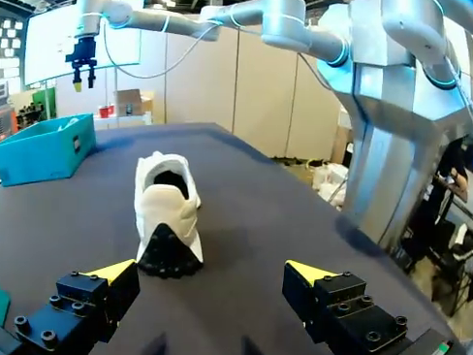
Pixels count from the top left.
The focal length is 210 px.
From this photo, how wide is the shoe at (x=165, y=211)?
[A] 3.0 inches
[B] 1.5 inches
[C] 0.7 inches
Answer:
A
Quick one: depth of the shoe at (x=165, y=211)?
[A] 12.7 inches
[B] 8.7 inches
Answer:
B
